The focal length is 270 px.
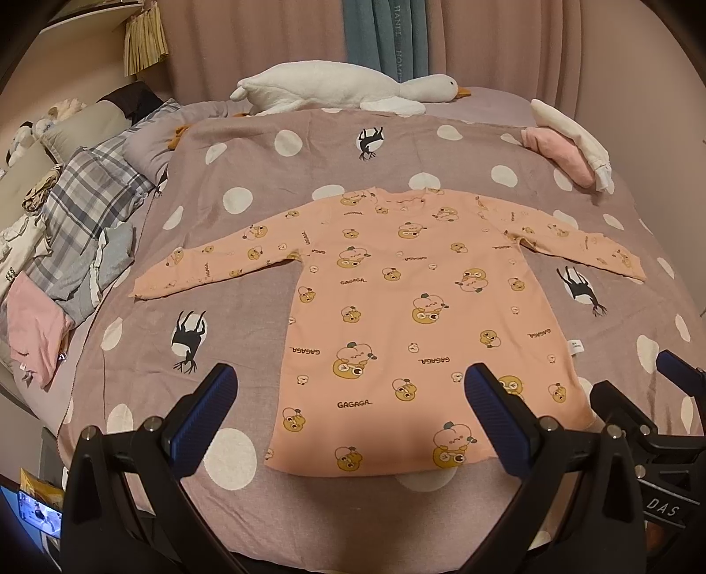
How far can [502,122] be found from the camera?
26.84 inches

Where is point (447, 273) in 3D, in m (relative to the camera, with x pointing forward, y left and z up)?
(0.366, -0.133, 0.025)

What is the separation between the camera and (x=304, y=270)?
0.389 meters

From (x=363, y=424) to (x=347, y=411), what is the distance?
2.2 centimetres

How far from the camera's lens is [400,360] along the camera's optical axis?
288 millimetres

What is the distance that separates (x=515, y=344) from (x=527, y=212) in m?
0.318

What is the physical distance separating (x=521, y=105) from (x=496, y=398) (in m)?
1.336

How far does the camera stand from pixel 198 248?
1.502 ft

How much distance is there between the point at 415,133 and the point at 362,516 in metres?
0.714

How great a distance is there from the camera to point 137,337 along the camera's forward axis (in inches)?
13.06

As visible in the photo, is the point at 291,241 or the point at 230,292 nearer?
the point at 230,292

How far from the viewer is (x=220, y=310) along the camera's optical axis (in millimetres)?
360

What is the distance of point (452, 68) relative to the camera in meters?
0.924

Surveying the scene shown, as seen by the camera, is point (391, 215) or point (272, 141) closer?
point (391, 215)

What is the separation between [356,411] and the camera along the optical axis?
0.835ft

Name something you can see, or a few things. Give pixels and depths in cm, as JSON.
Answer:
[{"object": "spotted mauve bedspread", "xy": [397, 146], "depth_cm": 56.0}, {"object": "white goose plush", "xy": [344, 88], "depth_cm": 60.7}, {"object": "small peach long-sleeved shirt", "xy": [397, 309], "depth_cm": 33.2}]

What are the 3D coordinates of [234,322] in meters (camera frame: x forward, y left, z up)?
(0.344, 0.162, -0.043)

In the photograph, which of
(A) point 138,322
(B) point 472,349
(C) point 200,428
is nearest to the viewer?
(C) point 200,428
